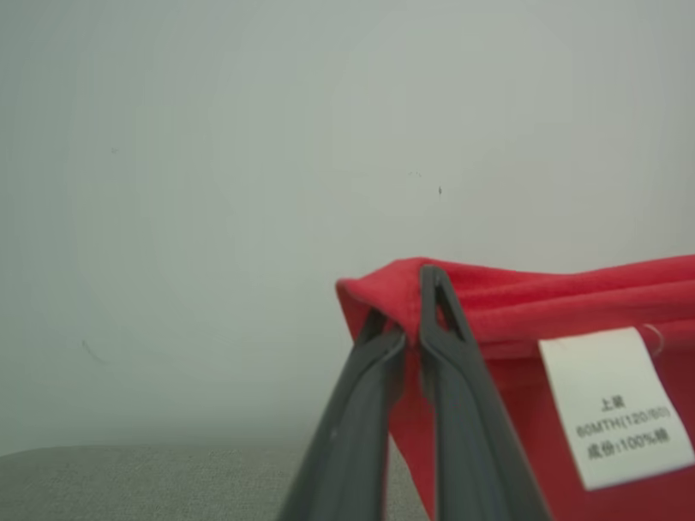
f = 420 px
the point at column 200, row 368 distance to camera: 52.8 cm
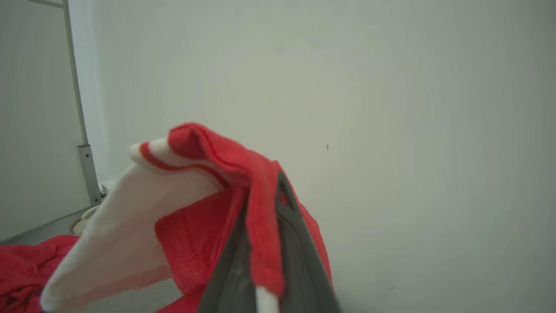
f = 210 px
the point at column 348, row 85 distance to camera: 33.4 cm
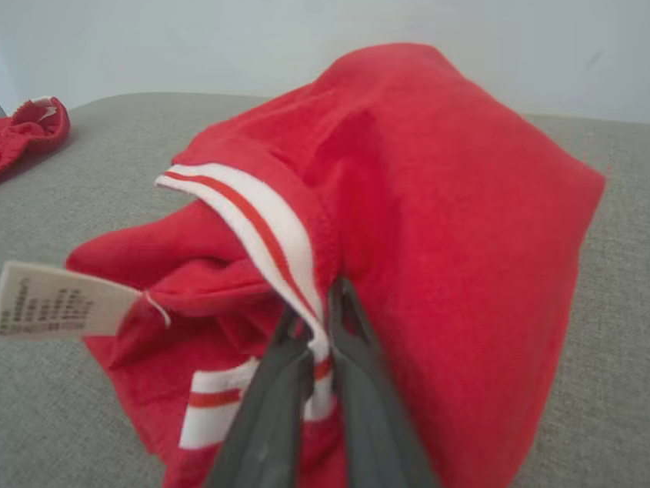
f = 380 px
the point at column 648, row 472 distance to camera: 9.4 cm
